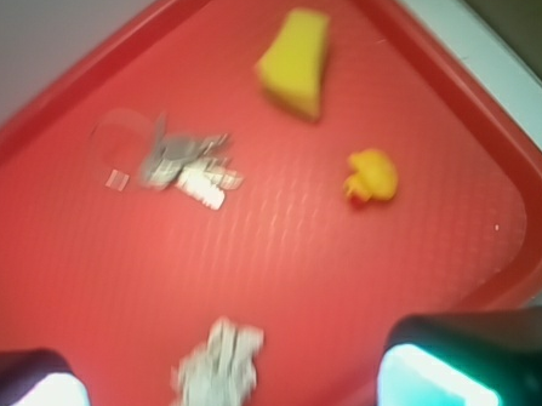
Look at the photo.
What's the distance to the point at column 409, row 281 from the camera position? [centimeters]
24.3 cm
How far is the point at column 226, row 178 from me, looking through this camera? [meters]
0.270 m
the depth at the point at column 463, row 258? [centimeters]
24.3 cm
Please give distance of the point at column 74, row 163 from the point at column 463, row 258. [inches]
10.8 in
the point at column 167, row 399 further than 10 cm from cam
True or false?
True
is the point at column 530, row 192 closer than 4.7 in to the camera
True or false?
False
